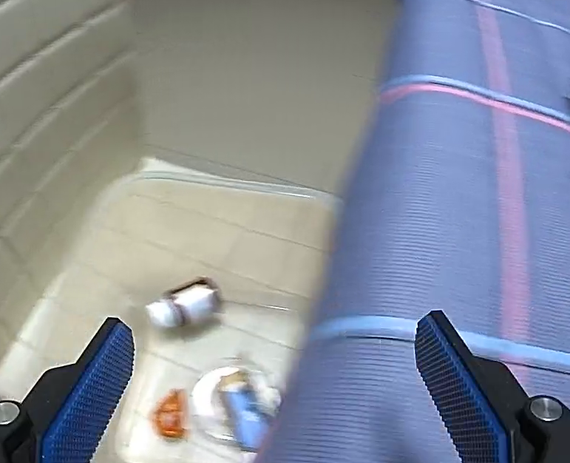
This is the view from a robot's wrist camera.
**Question:** Where along the depth axis is pixel column 290, row 24, counting from the camera in cm?
**Answer:** 177.4 centimetres.

**Question:** Between pixel column 51, row 135 and pixel column 88, row 217, what's closest to the camera?
**Answer:** Pixel column 51, row 135.

**Question:** What's the spatial distance between pixel column 88, row 217 and pixel column 200, row 410 in cm?
**Answer:** 27.5 centimetres.

**Question:** Depth-wise, which is further back, pixel column 477, row 319 or pixel column 200, row 410?
**Answer:** Pixel column 200, row 410.

**Question:** Less than 30 centimetres from the camera: is that where pixel column 282, row 441 is?
**Answer:** Yep.

